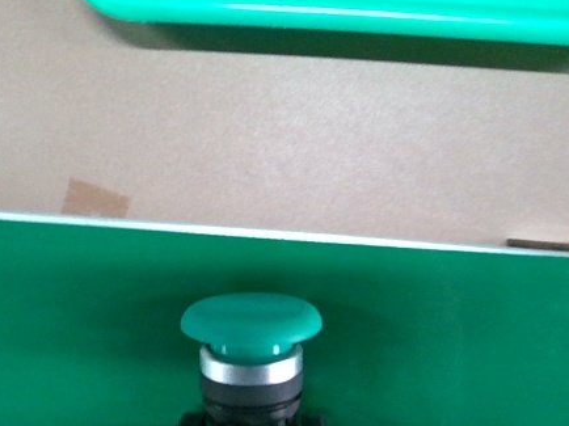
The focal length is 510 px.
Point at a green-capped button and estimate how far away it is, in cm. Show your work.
Location: (249, 328)
Endpoints: (181, 328), (320, 328)
Span in pixels = 320 - 181 = 139 px
Physical span ≈ 3.7 cm
Distance = focal length * physical span / span in pixels = 510 * 3.7 / 139 = 13.6 cm
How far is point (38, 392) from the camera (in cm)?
16.4
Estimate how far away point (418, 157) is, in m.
0.223
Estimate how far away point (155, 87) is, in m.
0.225
